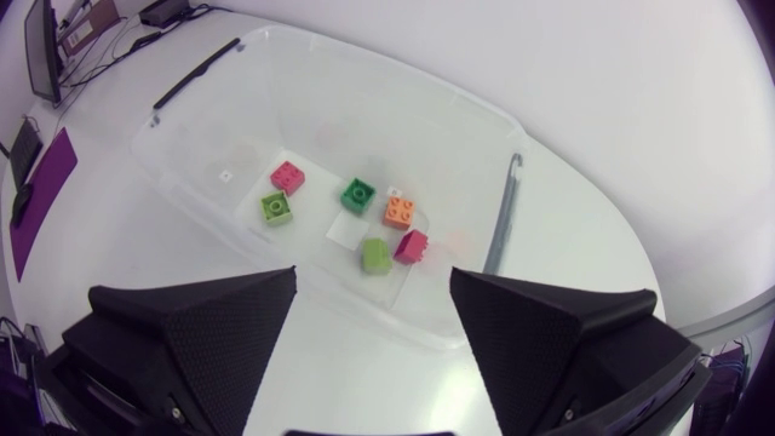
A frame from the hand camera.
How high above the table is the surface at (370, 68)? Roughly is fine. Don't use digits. One hundred sixty-six millimetres.
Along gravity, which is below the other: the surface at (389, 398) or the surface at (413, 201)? The surface at (389, 398).
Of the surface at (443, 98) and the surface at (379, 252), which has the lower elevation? The surface at (379, 252).
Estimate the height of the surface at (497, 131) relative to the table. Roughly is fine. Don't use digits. One hundred sixty-six millimetres.
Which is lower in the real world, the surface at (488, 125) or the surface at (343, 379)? The surface at (343, 379).
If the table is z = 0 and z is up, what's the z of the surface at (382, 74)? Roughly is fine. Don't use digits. One hundred sixty-five millimetres.
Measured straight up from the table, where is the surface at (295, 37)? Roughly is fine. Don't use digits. One hundred seventy-three millimetres.
